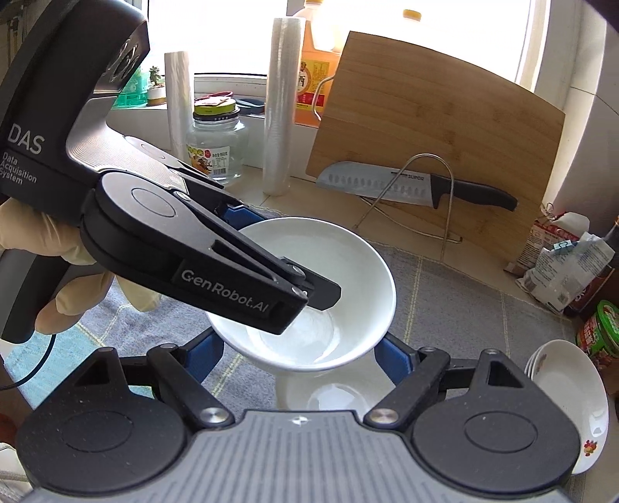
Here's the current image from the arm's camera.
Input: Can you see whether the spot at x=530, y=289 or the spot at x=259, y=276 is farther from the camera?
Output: the spot at x=530, y=289
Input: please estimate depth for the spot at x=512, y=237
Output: 0.329 m
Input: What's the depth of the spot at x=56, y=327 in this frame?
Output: 0.105 m
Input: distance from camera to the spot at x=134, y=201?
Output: 0.073 m
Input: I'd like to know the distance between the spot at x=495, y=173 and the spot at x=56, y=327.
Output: 0.474 m
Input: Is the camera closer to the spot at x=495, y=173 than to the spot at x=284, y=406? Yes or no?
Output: no
